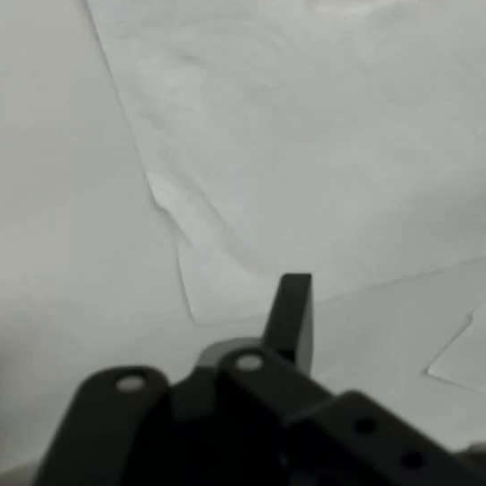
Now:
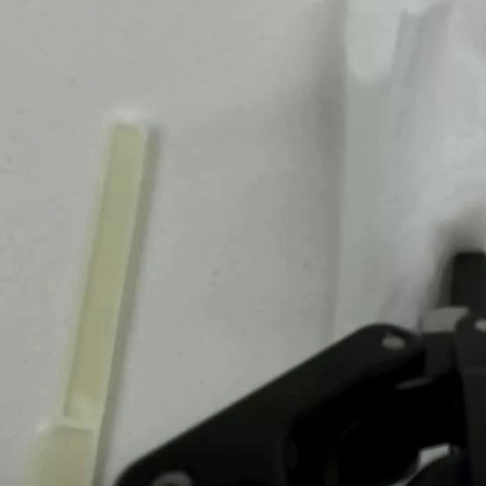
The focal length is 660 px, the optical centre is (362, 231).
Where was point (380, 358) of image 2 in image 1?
on the gripper
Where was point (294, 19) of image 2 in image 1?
out of view
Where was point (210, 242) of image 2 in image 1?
out of view
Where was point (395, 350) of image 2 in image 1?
on the gripper
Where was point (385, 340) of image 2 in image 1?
on the gripper
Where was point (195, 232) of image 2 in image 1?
out of view
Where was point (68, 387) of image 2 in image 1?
out of view
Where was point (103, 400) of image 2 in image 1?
out of view
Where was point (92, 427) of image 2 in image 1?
out of view
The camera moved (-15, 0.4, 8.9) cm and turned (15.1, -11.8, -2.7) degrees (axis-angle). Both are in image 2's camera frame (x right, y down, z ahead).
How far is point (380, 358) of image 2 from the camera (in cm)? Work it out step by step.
In image 1: it moves with the camera, so can't triangulate
Estimated depth ~ 11.4 cm
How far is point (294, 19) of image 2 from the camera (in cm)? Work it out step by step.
In image 1: out of view, so can't triangulate
Estimated depth ~ 14.8 cm
